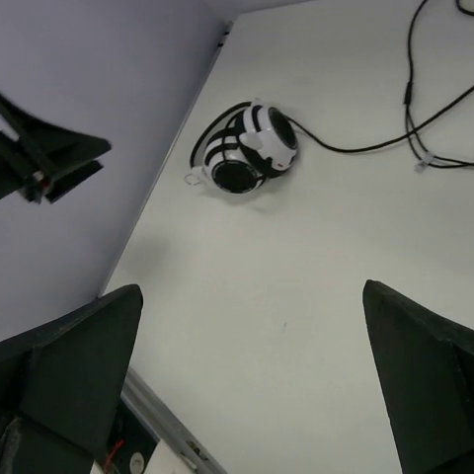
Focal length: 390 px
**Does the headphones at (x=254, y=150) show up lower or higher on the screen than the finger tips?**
The headphones at (x=254, y=150) is higher in the image.

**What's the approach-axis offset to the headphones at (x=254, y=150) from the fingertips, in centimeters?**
Around 33.3cm to go.

